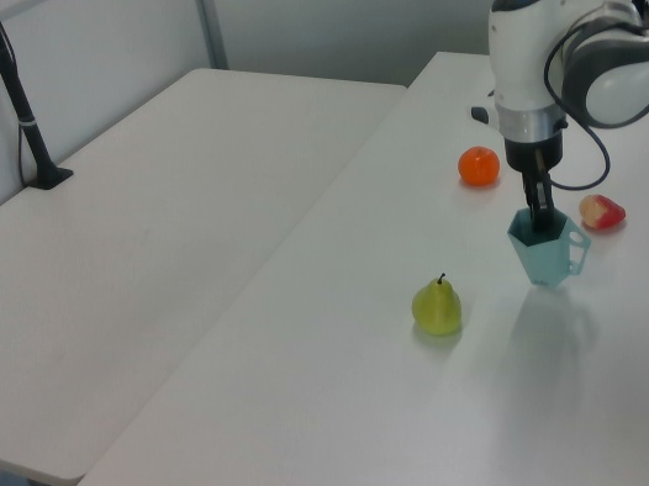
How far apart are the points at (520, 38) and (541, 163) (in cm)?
18.0
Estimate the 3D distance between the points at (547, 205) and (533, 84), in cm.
17.1
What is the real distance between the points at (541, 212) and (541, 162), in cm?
7.0
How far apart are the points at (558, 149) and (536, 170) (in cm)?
3.9
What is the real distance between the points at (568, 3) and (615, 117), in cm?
14.6
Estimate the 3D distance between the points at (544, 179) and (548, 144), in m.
0.052
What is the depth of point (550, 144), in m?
0.954
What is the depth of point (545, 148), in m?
0.954
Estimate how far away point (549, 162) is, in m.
0.971
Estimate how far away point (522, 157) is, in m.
0.967
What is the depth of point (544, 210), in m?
0.989
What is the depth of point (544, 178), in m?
0.984
